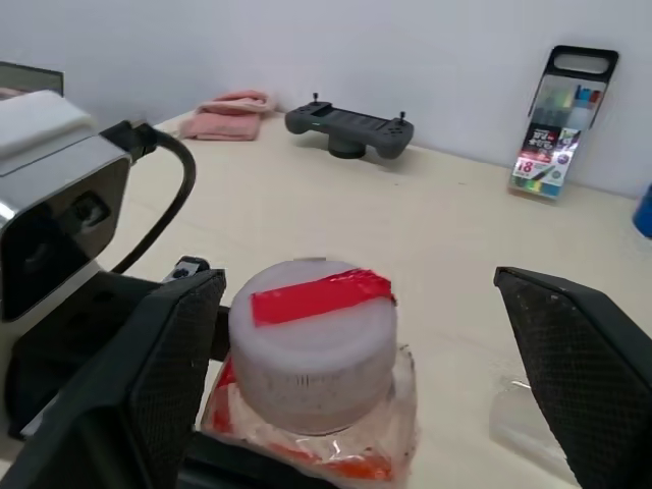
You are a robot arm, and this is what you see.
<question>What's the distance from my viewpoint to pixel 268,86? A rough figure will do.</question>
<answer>0.81 m.</answer>
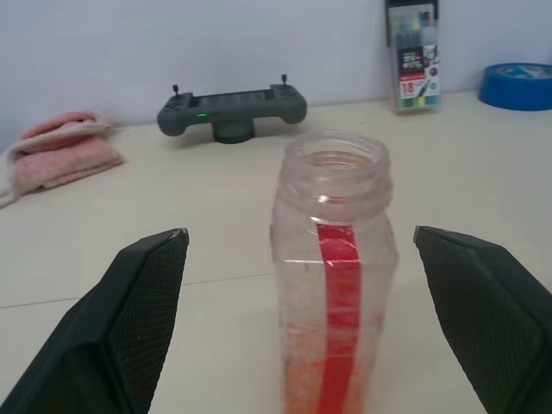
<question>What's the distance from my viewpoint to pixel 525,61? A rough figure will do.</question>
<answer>0.62 m.</answer>
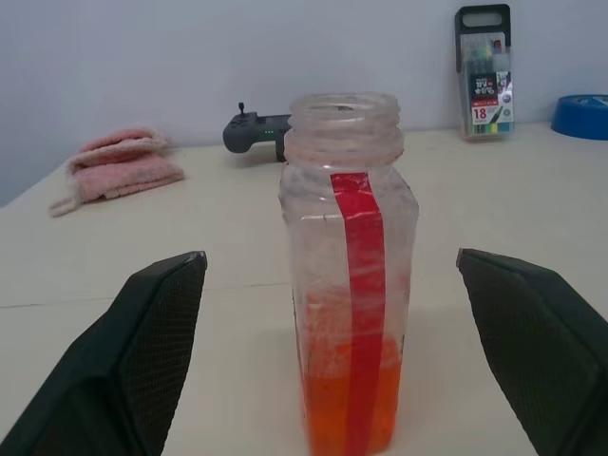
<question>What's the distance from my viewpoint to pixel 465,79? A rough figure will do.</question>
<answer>0.57 m.</answer>
